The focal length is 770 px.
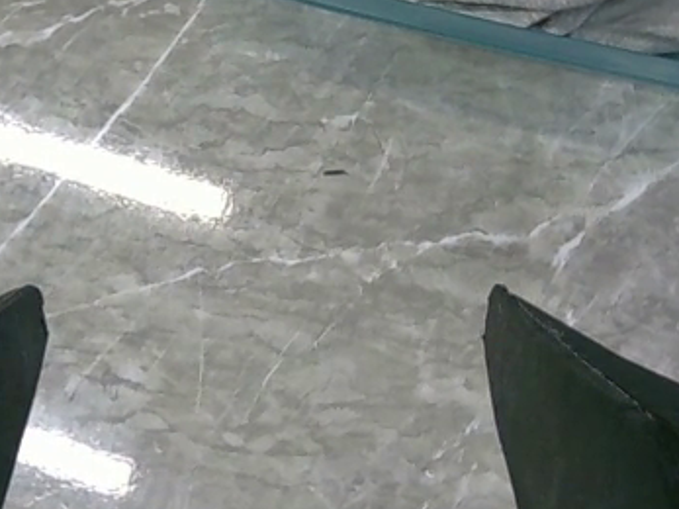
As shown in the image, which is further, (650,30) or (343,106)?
(343,106)

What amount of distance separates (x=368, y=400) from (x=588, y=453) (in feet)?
0.878

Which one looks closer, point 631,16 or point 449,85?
point 631,16

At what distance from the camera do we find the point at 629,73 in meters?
0.299

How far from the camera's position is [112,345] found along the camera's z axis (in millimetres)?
369

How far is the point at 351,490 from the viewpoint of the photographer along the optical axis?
1.184 ft

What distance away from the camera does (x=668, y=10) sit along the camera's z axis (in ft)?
1.113

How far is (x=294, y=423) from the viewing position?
0.364 metres

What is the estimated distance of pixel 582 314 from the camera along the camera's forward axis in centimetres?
36.6

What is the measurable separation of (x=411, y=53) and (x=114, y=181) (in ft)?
0.527

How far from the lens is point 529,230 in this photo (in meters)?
0.370

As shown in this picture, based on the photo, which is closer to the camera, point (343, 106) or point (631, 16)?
point (631, 16)

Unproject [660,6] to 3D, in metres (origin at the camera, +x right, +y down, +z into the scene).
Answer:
(0.140, -0.108, 0.339)

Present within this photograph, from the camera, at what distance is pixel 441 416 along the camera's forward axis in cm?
36.3

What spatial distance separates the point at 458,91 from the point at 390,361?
13.4cm

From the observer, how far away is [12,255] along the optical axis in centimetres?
37.4

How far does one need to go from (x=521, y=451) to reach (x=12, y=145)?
32.9cm

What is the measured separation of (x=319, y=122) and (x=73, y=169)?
12.6 cm

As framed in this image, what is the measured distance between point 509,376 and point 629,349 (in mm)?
253

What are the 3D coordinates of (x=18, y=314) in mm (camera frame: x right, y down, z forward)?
(-57, 11, 134)

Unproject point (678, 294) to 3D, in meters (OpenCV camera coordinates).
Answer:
(0.155, 0.018, 0.366)
